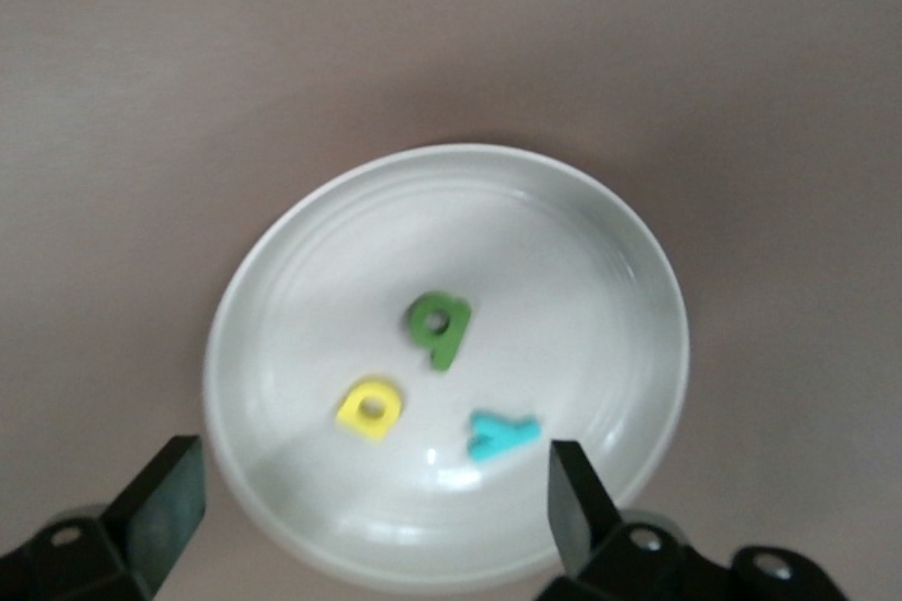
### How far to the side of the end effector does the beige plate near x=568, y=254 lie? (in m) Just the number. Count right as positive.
0.075

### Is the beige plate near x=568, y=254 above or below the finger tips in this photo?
above

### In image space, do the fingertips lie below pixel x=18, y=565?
no

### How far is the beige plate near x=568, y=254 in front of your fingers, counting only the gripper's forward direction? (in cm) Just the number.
9.2

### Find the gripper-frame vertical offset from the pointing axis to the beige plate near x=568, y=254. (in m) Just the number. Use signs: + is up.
0.043

